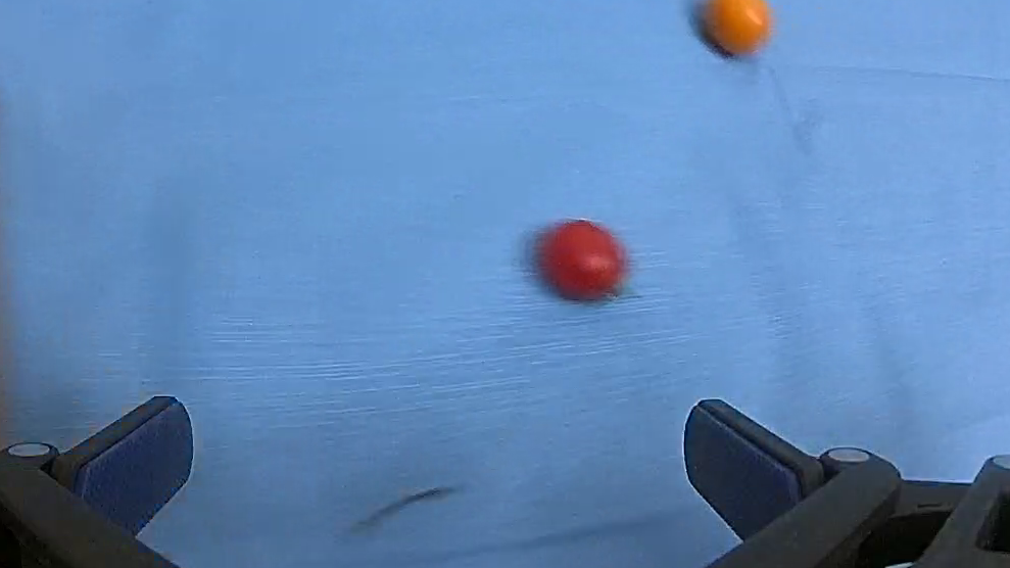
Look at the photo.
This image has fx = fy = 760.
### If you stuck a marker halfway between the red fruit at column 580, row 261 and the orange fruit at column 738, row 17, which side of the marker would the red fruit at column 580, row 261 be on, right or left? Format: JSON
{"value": "left"}

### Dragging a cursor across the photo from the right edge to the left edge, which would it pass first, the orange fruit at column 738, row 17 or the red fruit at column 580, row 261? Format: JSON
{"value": "the orange fruit"}

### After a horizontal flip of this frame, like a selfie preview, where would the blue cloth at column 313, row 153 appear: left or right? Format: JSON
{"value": "right"}

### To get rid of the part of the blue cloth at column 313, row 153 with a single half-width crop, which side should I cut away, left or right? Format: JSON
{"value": "left"}

